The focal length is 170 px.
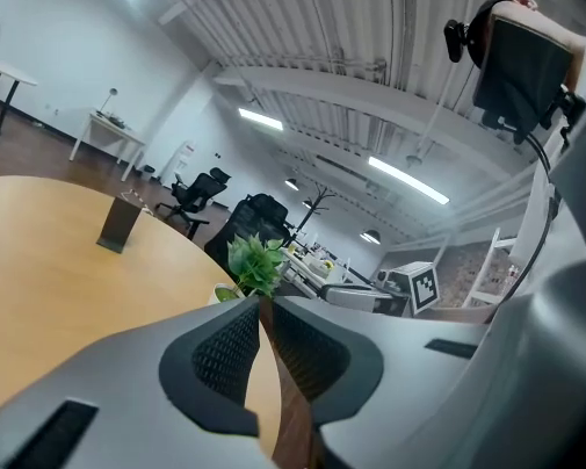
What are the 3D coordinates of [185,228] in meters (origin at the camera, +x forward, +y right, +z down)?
(2.462, -1.705, -0.059)

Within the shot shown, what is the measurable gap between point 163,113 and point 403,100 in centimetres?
416.3

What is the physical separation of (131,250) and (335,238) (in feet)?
16.85

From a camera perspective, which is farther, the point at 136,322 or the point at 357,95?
the point at 357,95

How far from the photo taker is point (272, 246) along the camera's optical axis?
475mm

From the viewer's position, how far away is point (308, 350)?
8.9 centimetres

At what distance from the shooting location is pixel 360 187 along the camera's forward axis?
465.5cm

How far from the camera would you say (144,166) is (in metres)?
2.60

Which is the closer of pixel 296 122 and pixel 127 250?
pixel 127 250

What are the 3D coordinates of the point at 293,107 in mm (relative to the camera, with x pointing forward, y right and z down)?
(3099, 80, -2650)

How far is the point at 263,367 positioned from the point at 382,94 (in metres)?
2.52

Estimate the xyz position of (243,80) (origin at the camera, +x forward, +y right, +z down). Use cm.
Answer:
(231.1, -81.4, -274.6)

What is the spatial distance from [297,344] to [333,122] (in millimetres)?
3640

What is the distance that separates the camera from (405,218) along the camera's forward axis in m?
4.59

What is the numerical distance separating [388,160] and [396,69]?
196.4cm

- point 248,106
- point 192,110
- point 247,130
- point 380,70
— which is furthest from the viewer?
point 247,130

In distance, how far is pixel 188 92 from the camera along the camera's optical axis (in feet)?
7.90

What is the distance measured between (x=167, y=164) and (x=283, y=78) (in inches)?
121.52

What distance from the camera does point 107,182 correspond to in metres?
1.59

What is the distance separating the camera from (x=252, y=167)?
5214 millimetres

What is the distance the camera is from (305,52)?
1.59m

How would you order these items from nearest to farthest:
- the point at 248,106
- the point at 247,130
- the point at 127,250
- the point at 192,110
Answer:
1. the point at 127,250
2. the point at 192,110
3. the point at 248,106
4. the point at 247,130

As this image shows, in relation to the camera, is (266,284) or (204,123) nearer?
(266,284)
